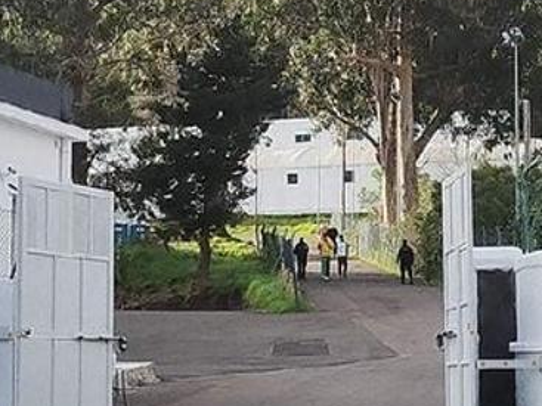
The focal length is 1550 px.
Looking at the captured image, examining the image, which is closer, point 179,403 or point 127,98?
point 179,403

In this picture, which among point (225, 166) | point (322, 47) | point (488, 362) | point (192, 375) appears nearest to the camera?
point (488, 362)

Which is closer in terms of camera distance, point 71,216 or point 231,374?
point 71,216

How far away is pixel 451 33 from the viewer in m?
51.6

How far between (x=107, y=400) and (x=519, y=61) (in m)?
35.2

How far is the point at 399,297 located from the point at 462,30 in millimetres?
15842

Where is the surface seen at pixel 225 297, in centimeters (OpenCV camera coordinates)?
(-115, 238, 3938)

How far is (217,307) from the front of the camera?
126ft

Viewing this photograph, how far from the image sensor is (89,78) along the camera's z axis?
4467cm

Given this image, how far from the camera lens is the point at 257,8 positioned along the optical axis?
161 feet

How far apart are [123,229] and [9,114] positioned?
22538mm

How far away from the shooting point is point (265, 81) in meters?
41.9

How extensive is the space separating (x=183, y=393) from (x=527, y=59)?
109 feet

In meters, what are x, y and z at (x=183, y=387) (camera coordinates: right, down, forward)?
(-1.25, 2.65, 22.50)

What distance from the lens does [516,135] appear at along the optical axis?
4773cm

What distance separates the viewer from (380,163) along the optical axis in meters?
56.7

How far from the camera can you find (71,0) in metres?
41.7

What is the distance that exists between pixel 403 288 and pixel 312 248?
16603 mm

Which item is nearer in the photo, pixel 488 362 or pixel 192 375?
pixel 488 362

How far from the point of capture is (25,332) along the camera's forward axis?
53.4ft

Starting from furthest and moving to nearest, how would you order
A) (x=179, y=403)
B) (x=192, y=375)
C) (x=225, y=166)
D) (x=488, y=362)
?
(x=225, y=166)
(x=192, y=375)
(x=179, y=403)
(x=488, y=362)

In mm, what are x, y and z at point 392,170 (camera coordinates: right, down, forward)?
(4219, -1131, 54064)

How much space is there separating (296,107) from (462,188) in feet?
137
